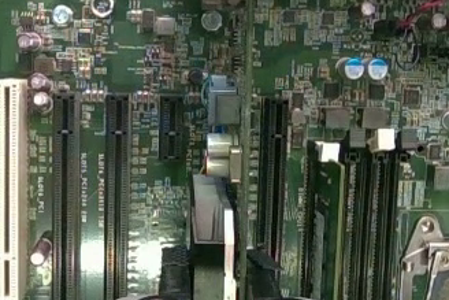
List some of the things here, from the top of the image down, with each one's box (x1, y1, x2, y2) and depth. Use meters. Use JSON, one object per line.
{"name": "black expansion slot", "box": [159, 96, 185, 162], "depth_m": 0.213}
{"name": "black expansion slot", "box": [256, 99, 289, 263], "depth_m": 0.213}

